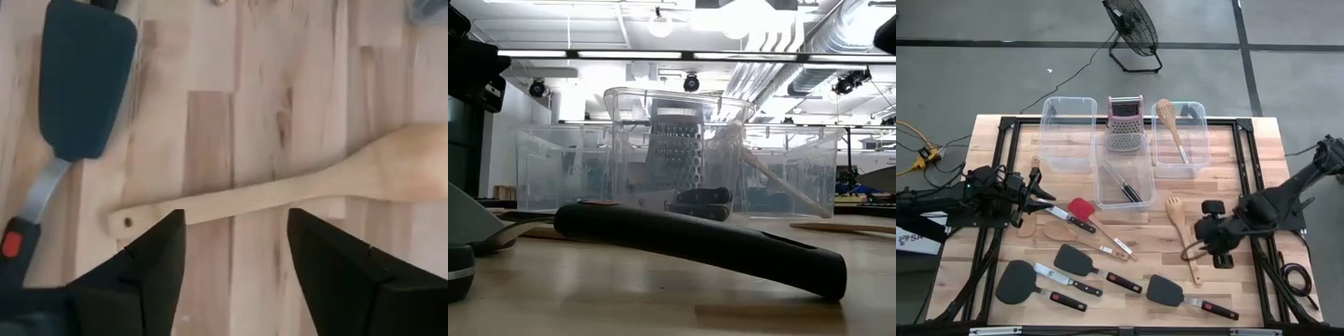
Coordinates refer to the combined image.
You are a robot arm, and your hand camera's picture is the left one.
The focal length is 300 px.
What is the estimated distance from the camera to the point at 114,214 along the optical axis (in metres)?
0.24

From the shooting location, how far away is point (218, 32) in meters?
0.26

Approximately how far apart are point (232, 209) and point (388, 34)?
0.19m

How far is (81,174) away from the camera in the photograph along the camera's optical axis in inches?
9.83

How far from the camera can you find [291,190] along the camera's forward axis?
24.1 centimetres

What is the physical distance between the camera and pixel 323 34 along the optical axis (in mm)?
253

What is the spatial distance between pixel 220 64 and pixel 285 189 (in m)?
0.12

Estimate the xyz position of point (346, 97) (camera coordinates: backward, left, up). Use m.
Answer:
(-0.248, -0.100, 0.057)

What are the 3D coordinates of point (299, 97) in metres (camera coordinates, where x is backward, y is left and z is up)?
(-0.249, -0.061, 0.058)

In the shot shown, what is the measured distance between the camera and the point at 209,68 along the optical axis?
25.3 cm

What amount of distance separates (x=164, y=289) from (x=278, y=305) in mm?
190

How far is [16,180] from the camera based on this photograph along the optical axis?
0.822 feet

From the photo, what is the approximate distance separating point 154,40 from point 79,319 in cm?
26.0

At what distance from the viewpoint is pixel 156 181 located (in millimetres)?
247

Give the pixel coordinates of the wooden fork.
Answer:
[301,187]
